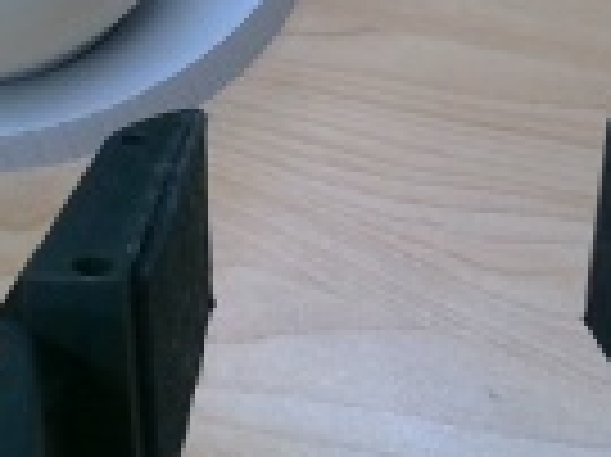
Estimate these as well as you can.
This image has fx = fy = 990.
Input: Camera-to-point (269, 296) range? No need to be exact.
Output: Close to 0.25 m.
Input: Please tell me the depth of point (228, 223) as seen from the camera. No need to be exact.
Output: Roughly 0.27 m from the viewpoint.
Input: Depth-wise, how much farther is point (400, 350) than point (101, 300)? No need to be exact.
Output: Depth difference is 0.16 m.
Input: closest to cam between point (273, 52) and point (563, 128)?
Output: That would be point (563, 128).
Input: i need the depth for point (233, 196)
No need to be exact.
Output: The camera is 0.27 m from point (233, 196).
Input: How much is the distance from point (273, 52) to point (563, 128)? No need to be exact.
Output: Best guess: 0.10 m.
